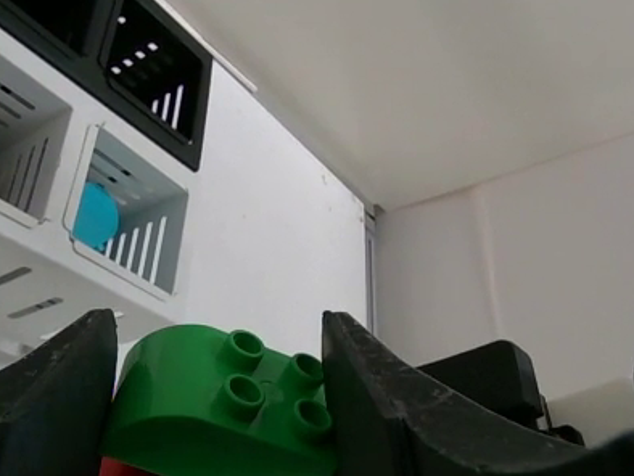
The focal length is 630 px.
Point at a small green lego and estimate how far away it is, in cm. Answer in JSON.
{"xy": [216, 412], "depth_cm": 12.4}
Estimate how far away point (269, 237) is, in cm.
70.2
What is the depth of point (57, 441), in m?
0.10
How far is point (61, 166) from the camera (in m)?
0.32
